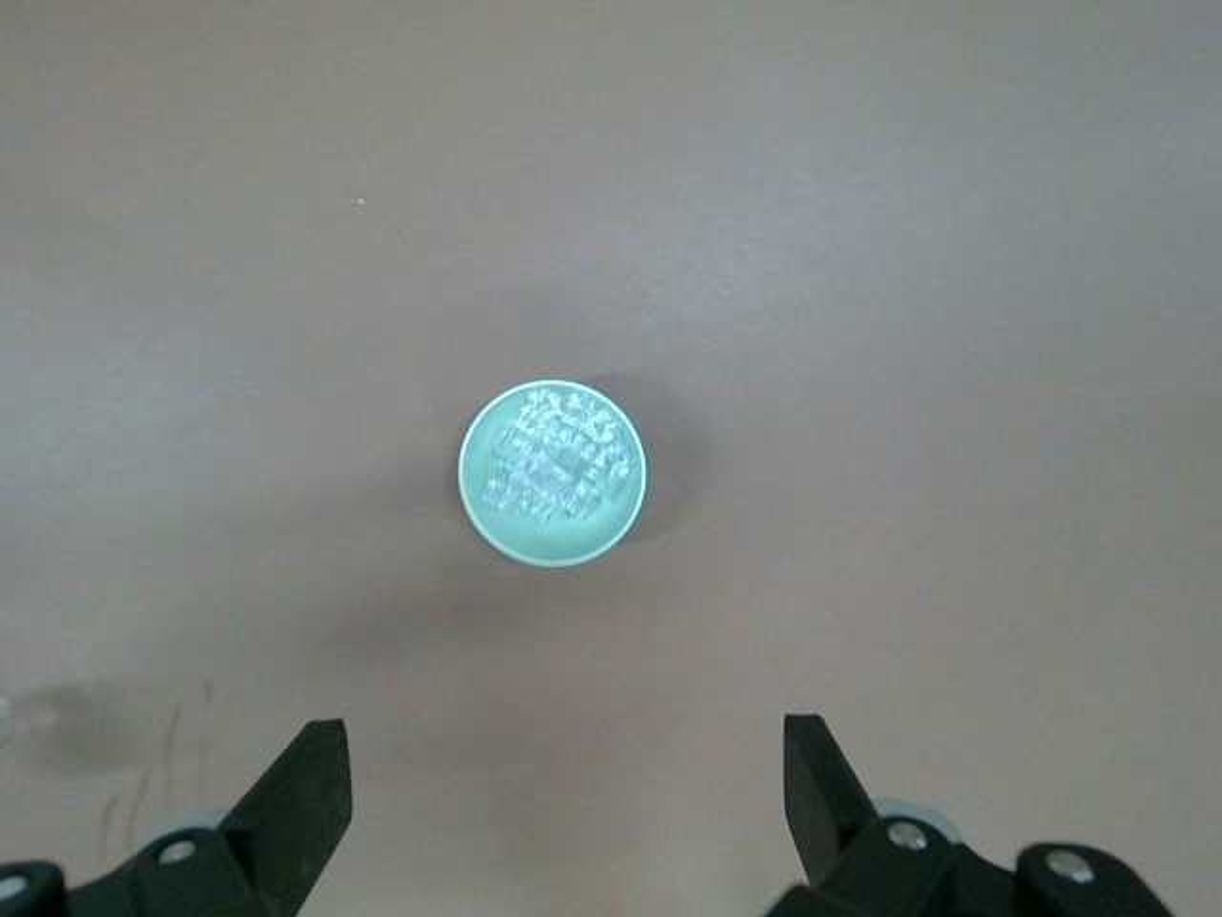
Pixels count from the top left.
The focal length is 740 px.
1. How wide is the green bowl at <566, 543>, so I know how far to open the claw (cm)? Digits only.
13.6
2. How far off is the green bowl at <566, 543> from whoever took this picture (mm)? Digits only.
558
